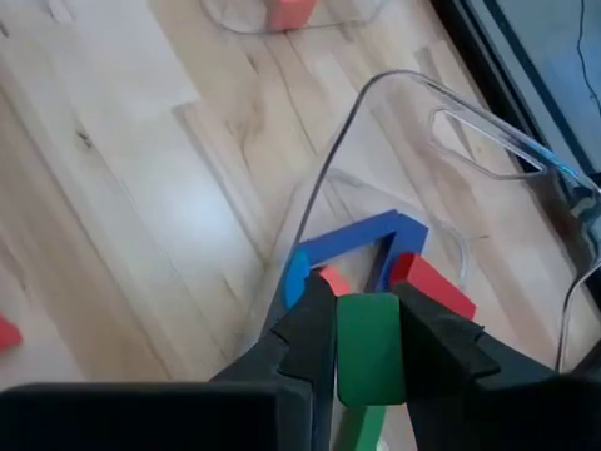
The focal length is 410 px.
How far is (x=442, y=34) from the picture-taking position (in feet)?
1.155

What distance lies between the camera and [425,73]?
33.7 cm

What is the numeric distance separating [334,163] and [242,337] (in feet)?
0.440

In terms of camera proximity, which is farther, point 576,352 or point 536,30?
point 536,30

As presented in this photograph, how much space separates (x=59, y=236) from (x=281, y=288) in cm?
12.3

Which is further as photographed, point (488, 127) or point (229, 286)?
point (488, 127)

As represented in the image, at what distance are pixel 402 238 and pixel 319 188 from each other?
66 mm

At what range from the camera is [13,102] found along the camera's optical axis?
0.768 feet

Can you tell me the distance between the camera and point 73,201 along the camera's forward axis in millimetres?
234

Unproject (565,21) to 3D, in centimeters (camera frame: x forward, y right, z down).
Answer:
(174.4, 118.0, -90.7)

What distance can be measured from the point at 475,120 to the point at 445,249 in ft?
0.400

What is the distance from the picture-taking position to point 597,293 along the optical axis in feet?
1.126

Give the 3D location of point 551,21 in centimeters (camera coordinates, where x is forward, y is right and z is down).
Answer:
(171.1, 109.4, -88.7)

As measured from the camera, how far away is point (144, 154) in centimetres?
25.1

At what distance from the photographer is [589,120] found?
1.661 m

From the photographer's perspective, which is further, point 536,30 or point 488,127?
point 536,30

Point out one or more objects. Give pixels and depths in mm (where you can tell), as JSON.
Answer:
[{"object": "blue arch", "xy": [359, 242], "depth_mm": 253}, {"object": "green block", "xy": [368, 355], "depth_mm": 88}, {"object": "red block", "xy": [432, 287]}]

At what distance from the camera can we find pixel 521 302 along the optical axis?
32.1cm
